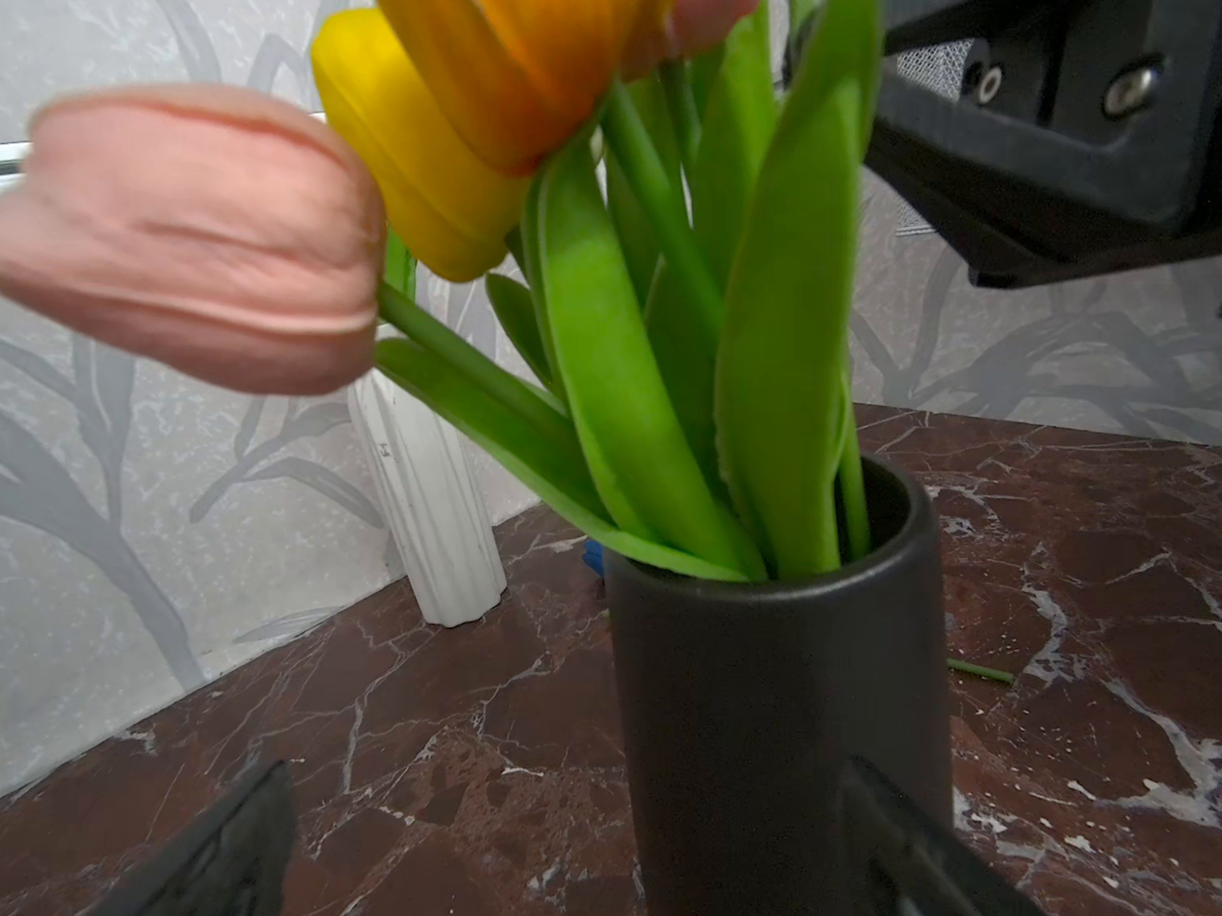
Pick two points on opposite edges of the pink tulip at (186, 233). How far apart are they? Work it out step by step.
True span ≈ 3.3 cm
Edge pixels: (141, 354), (242, 88)
Apparent span = √((242 − 141)² + (354 − 88)²) = 285 px
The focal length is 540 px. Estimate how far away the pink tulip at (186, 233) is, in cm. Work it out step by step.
Distance from the camera = focal length × true span / apparent span = 540 × 3.3 / 285 = 6.3 cm
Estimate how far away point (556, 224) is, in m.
0.079
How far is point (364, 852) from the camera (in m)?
0.311
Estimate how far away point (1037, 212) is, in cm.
11.5
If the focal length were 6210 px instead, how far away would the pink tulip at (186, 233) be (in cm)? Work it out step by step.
Distance from the camera = focal length × true span / apparent span = 6210 × 3.3 / 285 = 71.9 cm
